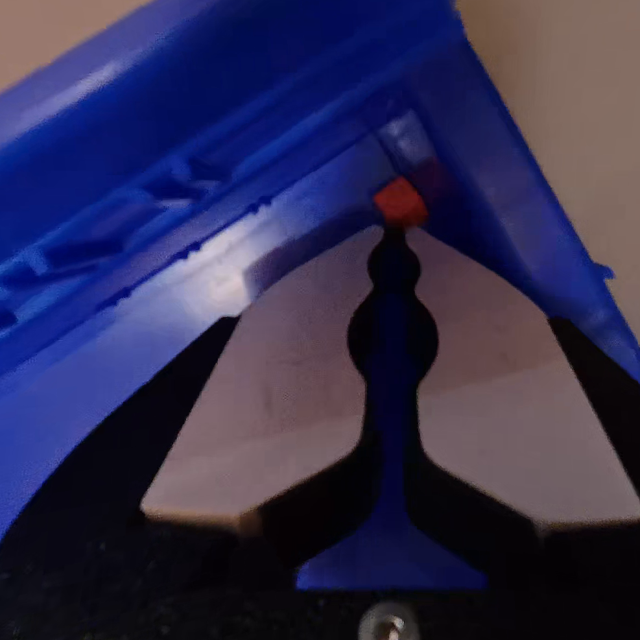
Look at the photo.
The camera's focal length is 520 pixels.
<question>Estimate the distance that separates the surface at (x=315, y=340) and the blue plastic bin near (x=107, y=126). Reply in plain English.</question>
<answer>The distance separating the surface at (x=315, y=340) and the blue plastic bin near (x=107, y=126) is roughly 1.9 inches.</answer>
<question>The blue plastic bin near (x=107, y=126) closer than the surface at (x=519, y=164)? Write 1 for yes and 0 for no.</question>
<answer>1</answer>
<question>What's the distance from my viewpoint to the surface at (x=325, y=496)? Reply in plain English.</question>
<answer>The surface at (x=325, y=496) is at a depth of 2.8 inches.</answer>
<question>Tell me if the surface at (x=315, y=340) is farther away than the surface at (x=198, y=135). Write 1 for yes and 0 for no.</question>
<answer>1</answer>
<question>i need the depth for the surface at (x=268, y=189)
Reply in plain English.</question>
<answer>Looking through the camera, the surface at (x=268, y=189) is about 4.9 inches away.</answer>
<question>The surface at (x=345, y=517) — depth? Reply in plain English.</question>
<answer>The image puts the surface at (x=345, y=517) at a depth of 2.9 inches.</answer>
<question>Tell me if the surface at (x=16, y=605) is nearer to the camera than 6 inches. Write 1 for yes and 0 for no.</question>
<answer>1</answer>
